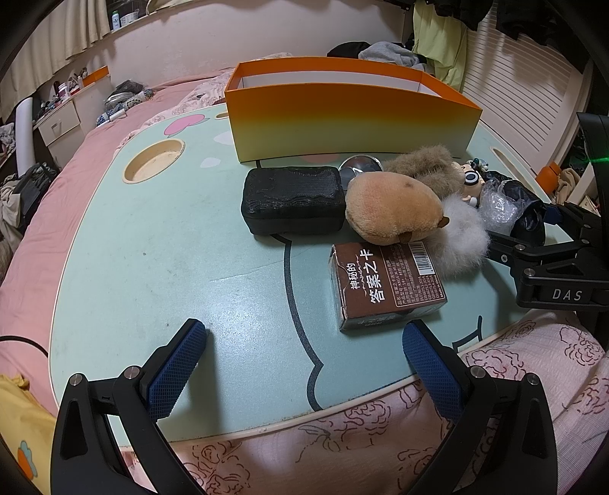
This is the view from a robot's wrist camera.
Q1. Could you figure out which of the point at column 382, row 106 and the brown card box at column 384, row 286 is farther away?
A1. The point at column 382, row 106.

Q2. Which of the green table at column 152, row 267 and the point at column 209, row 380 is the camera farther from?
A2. The green table at column 152, row 267.

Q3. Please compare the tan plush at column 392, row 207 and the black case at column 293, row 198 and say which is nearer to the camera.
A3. The tan plush.

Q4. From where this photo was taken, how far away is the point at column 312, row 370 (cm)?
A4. 10.3 cm.

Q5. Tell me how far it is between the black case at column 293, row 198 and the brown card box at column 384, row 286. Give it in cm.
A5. 6.6 cm.

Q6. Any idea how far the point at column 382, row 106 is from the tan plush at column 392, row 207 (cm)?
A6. 11.2 cm.

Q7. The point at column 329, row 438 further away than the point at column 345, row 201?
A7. No.

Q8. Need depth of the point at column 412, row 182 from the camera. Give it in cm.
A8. 10.8 cm.

